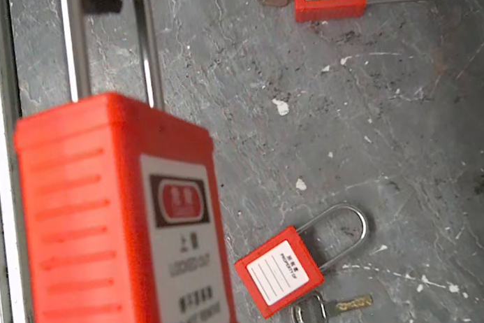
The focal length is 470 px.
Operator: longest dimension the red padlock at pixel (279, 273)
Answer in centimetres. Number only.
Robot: 9.1
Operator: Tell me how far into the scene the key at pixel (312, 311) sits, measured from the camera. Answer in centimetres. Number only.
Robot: 30.8
